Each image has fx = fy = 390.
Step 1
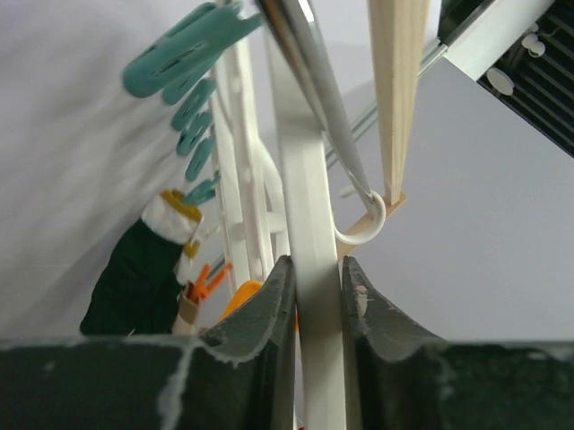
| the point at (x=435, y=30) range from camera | 75 centimeters |
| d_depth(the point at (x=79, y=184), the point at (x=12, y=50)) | 14 centimeters |
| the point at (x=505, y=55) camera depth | 228 centimeters |
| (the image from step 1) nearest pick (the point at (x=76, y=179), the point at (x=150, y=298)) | the point at (x=76, y=179) |
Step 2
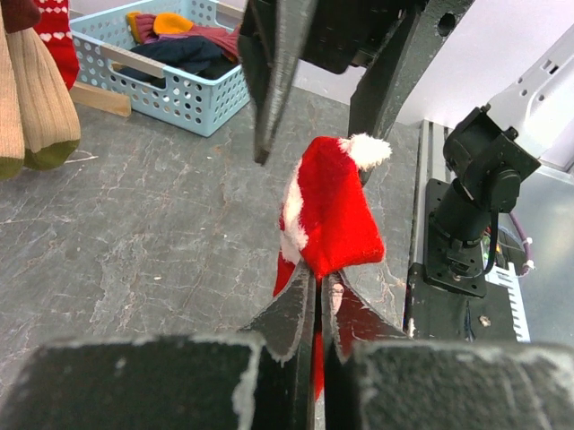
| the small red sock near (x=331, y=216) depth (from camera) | 13 centimeters |
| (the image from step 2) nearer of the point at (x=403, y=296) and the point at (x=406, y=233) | the point at (x=403, y=296) |
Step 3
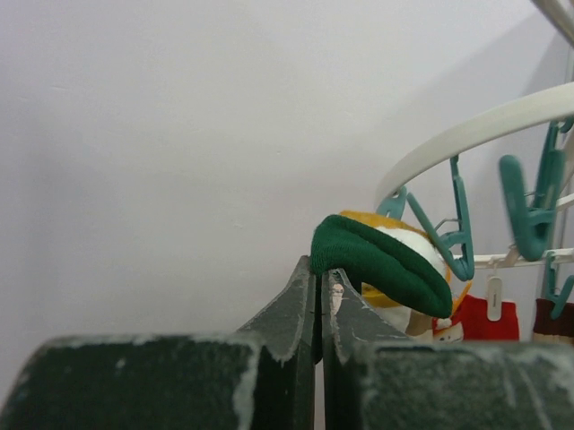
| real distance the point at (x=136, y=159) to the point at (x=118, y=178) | 2 centimeters |
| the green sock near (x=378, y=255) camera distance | 14 centimeters |
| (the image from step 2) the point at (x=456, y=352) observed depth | 3 centimeters |
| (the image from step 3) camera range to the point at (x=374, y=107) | 48 centimeters |
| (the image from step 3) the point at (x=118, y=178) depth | 34 centimeters |
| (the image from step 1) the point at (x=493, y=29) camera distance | 132 centimeters |
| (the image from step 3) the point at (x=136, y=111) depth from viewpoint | 34 centimeters |
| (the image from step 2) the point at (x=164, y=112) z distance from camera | 52 centimeters |
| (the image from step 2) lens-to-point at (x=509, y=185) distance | 36 centimeters |
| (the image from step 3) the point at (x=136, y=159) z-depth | 34 centimeters |
